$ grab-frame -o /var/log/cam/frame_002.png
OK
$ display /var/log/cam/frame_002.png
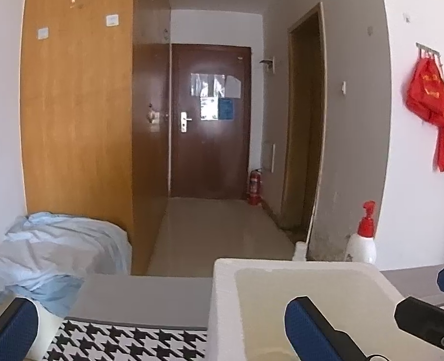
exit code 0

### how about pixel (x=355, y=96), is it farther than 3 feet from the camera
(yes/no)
yes

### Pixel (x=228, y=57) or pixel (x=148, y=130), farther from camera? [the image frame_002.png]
pixel (x=228, y=57)

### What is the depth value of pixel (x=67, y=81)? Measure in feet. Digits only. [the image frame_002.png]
4.1

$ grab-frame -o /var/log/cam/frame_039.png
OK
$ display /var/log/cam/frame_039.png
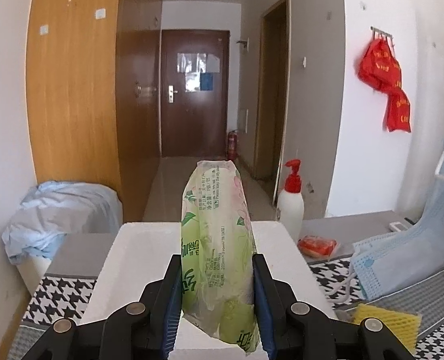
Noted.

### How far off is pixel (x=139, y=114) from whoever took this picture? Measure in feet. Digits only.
6.5

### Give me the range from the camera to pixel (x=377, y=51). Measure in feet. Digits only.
3.7

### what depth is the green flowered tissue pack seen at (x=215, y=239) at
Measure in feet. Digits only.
0.3

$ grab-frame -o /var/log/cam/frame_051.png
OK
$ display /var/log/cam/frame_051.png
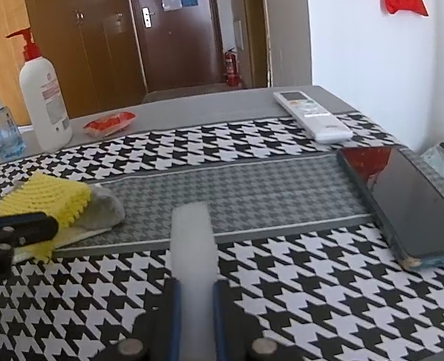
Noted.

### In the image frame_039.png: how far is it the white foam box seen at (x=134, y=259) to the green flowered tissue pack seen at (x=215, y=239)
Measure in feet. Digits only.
0.5

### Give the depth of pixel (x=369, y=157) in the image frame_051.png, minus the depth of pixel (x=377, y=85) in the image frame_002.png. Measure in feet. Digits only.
-3.8

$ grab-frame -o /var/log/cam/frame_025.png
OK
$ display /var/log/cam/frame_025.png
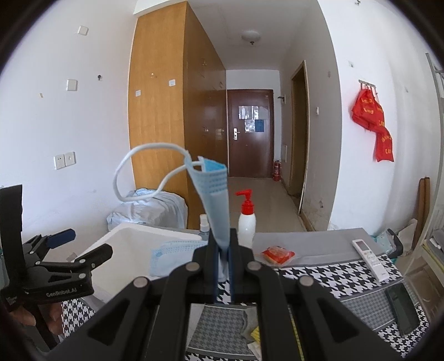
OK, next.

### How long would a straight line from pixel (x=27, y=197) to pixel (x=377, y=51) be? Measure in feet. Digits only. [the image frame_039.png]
7.3

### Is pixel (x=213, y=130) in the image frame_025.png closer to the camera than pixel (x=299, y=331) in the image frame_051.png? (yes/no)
no

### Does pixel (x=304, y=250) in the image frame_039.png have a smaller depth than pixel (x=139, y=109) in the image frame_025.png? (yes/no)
yes

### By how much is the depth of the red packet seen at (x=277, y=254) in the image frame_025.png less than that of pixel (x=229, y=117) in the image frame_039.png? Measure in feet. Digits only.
11.3

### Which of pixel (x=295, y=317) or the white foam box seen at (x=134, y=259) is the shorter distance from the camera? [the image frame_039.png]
pixel (x=295, y=317)

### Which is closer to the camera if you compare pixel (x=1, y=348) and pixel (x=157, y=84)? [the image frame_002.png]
pixel (x=1, y=348)

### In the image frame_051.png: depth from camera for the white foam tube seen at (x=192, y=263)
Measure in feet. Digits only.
0.4

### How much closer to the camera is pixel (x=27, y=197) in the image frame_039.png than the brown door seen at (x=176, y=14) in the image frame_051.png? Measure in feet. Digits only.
7.4

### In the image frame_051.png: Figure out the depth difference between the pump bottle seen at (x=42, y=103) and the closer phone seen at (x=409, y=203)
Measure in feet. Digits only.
0.5

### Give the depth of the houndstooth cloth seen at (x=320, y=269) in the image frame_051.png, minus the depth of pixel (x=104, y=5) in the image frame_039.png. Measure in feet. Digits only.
-2.6

